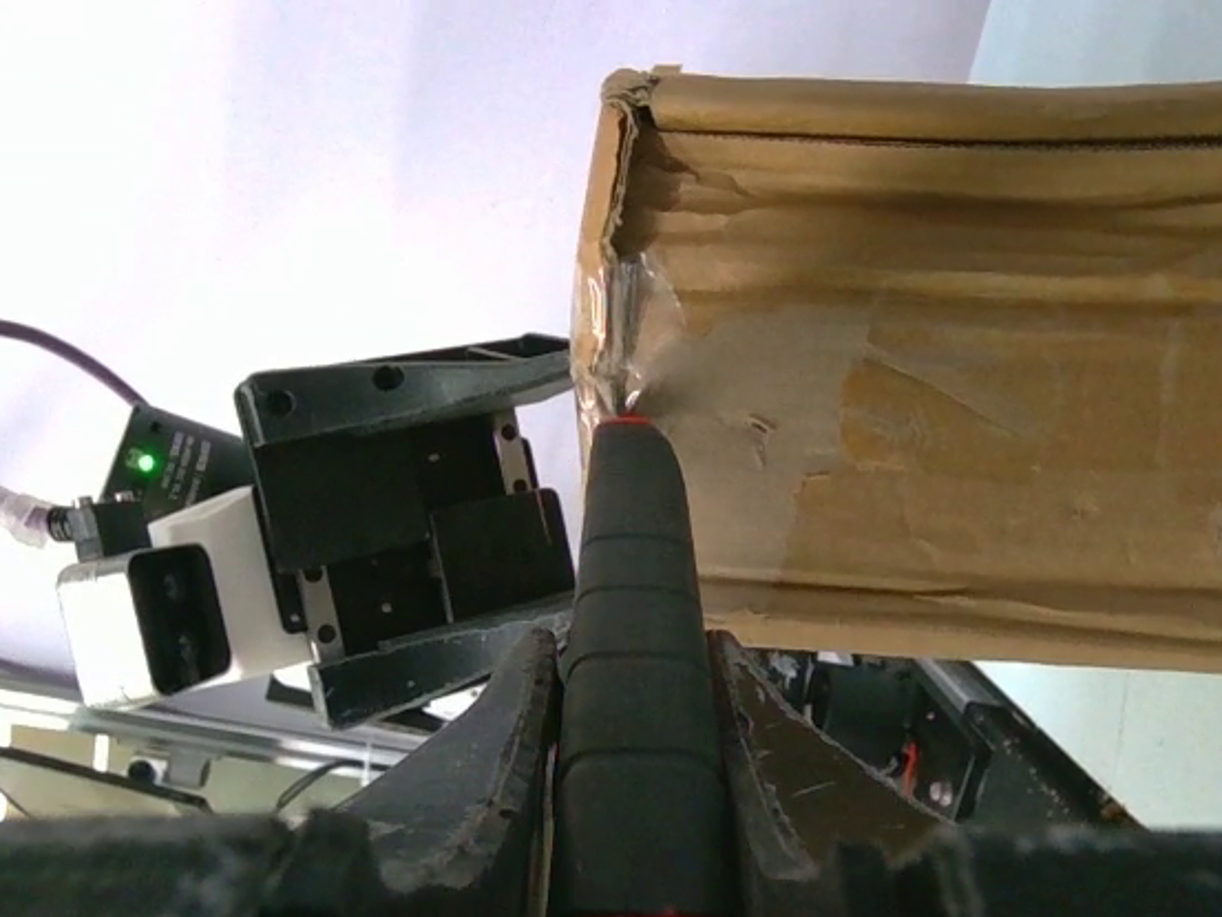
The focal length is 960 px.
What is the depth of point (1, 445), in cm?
83.2
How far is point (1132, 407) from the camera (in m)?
0.203
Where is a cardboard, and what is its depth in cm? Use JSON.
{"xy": [1088, 354], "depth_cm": 20.3}
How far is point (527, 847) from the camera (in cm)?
9.2
